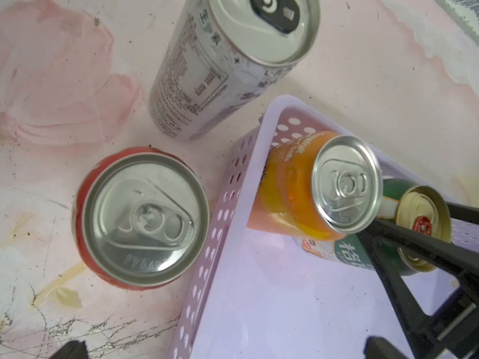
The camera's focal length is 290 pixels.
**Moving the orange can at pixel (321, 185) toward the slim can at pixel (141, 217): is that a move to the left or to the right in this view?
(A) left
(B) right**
(A) left

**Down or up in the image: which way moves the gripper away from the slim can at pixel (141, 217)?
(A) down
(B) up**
(A) down

